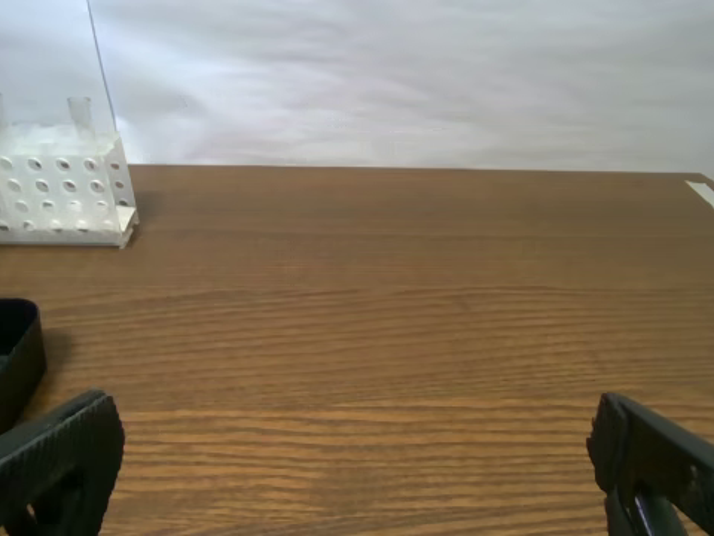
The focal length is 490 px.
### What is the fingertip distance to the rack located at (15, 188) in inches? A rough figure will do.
17 in

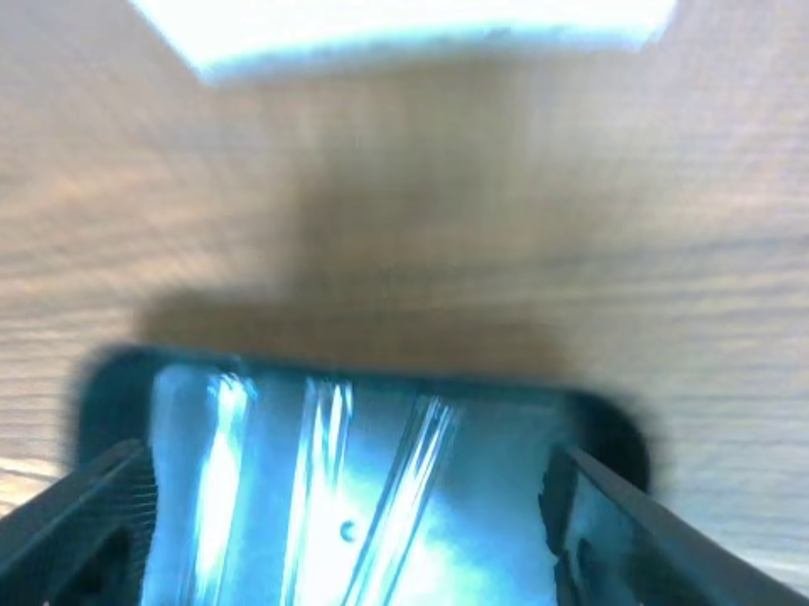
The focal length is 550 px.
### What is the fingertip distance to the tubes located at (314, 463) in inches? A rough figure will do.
4 in

